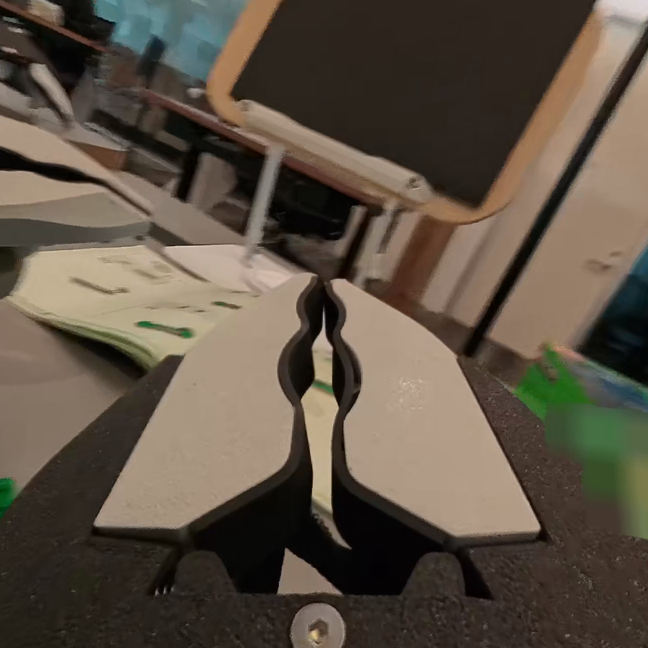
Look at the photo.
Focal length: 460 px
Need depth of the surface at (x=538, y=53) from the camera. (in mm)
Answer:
397 millimeters
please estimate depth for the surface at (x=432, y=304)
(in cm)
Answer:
384.9 centimeters
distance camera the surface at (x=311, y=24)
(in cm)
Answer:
45.8 centimeters
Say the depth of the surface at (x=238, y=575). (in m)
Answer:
0.073 meters
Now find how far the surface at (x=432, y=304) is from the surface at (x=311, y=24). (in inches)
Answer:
138.5 inches
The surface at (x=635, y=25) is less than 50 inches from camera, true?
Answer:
No
